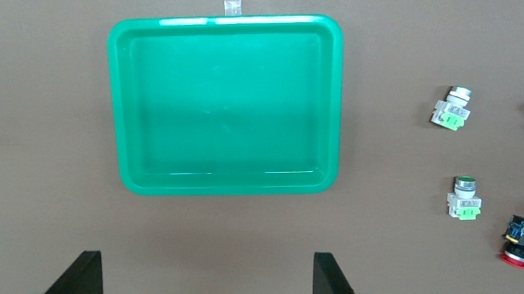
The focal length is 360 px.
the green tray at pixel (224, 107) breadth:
331 millimeters
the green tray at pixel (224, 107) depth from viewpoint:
551 millimeters
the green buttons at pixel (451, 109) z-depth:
523 millimeters
